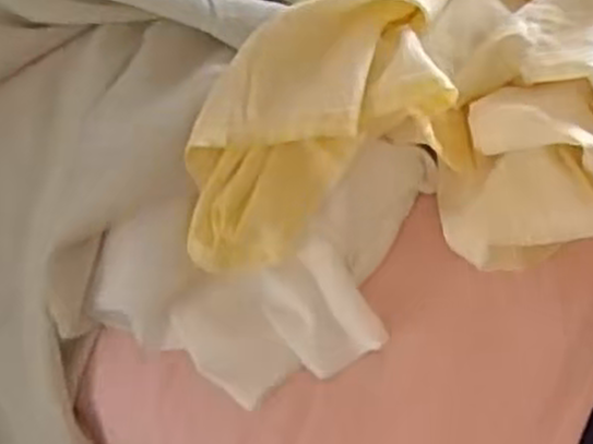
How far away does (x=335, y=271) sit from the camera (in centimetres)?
50.7

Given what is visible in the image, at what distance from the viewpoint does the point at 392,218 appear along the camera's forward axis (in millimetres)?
532

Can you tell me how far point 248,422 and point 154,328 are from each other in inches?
2.89

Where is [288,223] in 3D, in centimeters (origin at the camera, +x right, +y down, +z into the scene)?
(-0.1, 0.0, 50.3)

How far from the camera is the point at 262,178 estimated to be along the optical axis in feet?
1.635

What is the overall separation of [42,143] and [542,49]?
290 mm

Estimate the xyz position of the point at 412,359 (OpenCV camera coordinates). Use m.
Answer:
(0.069, 0.079, 0.504)

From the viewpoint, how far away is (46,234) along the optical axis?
1.713 feet

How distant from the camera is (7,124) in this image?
20.30 inches

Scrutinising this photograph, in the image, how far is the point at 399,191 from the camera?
534 millimetres

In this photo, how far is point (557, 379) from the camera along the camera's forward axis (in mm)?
481

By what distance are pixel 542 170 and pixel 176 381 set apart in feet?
0.787

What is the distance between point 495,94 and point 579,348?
0.160 meters

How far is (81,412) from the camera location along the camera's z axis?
55.6 cm

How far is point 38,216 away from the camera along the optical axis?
52.2 cm

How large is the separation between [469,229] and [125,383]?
0.216 m

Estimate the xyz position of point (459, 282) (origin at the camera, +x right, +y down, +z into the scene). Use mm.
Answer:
(99, 36, 519)

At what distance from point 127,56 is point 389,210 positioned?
0.174 metres
